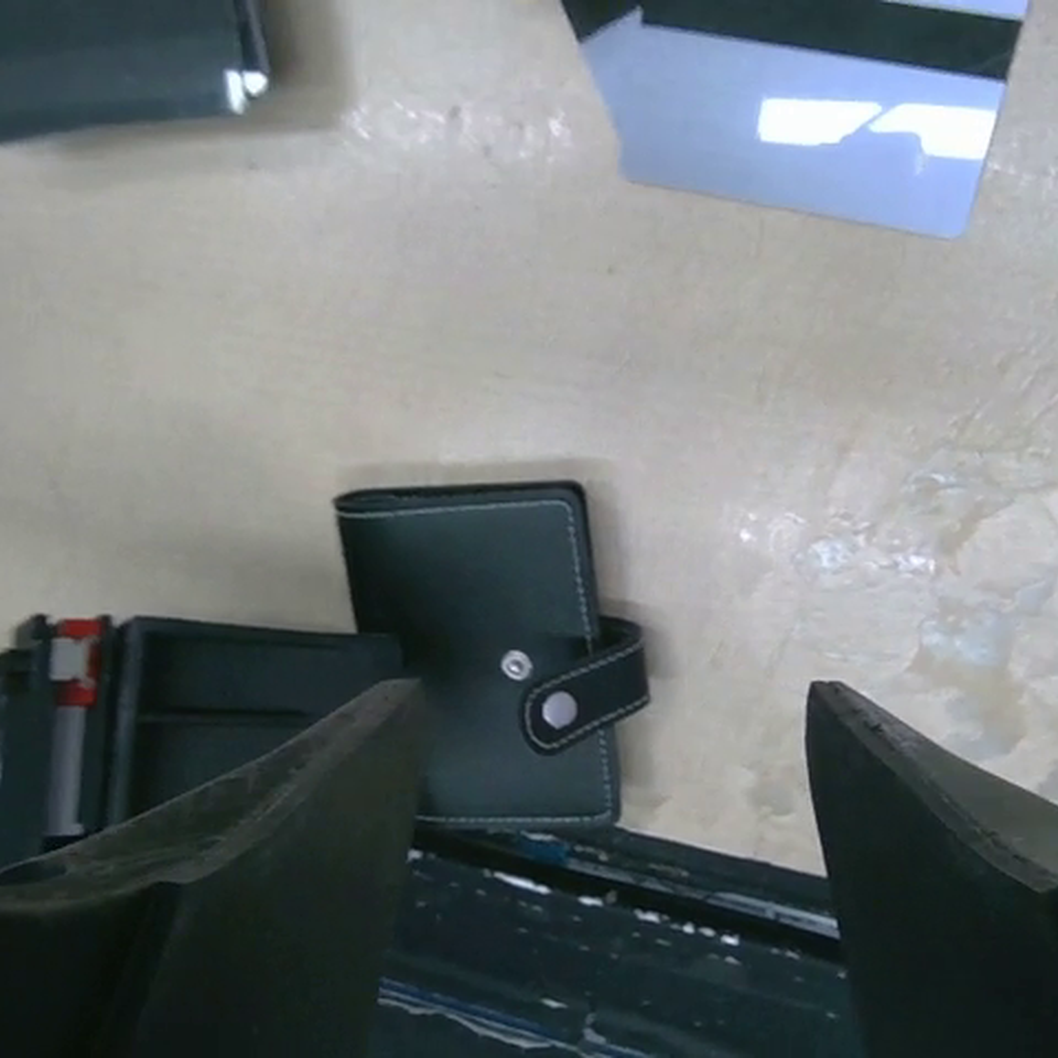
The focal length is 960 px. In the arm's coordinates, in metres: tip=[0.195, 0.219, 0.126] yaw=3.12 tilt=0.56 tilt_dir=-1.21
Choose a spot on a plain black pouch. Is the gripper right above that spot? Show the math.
Plain black pouch: at (468, 560)
Where the gripper would land: (719, 511)
Offset right in the image ~ -0.069 m
Offset up in the image ~ -0.014 m
Image right, in the arm's axes = (cos(yaw), sin(yaw)) = (cos(3.12), sin(3.12)) = (-1.000, 0.022)
Image up, in the arm's axes = (-sin(yaw), cos(yaw)) = (-0.022, -1.000)
Move = offset right * image right + offset up * image up = -0.069 * (-1.000, 0.022) + (-0.014) * (-0.022, -1.000) = (0.069, 0.012) m
Target = tip + move = (0.195, 0.219) + (0.069, 0.012) = (0.264, 0.231) m
Length of the move = sqrt(0.069**2 + 0.012**2) = 0.070 m
Lined up (within 0.02 m)? 0.070 >= 0.02, so no
